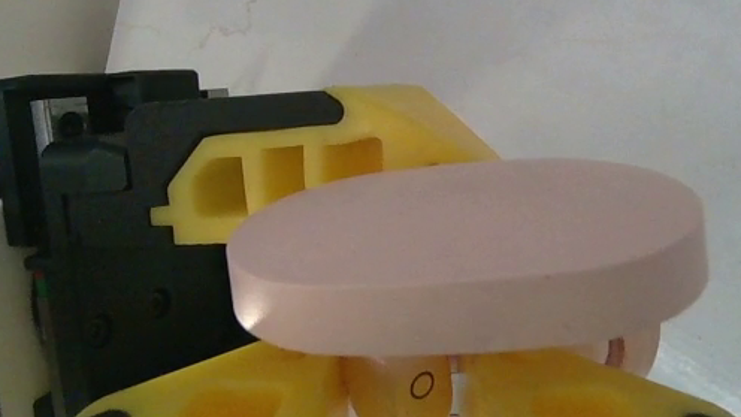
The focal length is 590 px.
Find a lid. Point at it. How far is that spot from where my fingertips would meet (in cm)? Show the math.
Where the fingertips would meet: pixel (402, 349), depth ≈ 9.4 cm
Lid: pixel (472, 259), depth ≈ 6.5 cm
Ahead = object depth − fingertip depth = 6.5 − 9.4 = -2.9 cm
Right of the fingertips ≈ 0.7 cm
Down from the fingertips ≈ -2.0 cm
Distance = √(ahead² + right² + down²) = √((-2.9)² + 0.7² + (-2.0)²) = 3.6 cm
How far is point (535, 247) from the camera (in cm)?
6.6
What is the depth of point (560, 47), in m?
0.325
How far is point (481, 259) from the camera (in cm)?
6.5
